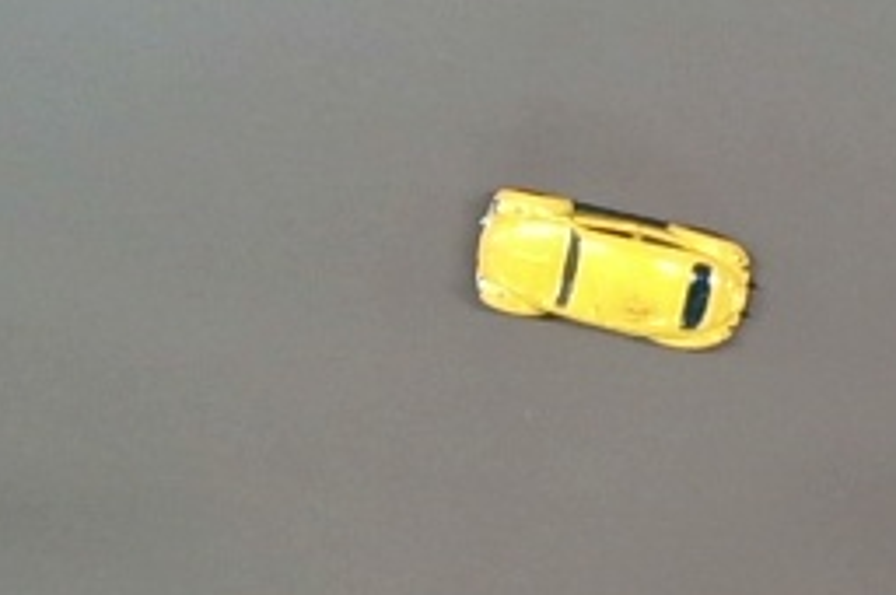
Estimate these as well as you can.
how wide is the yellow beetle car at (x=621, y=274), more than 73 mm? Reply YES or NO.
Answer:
NO
